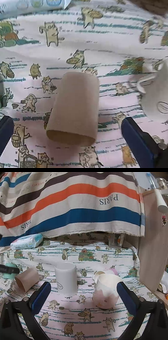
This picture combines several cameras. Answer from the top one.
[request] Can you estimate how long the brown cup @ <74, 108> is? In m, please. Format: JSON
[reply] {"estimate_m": 0.120}
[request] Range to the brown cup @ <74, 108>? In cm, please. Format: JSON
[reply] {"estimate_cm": 16.9}
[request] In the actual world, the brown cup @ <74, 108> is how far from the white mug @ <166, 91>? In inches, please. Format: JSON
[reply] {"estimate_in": 6.2}
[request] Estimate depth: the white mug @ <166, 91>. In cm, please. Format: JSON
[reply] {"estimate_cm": 17.3}
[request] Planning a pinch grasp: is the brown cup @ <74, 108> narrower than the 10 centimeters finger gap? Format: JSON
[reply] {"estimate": true}
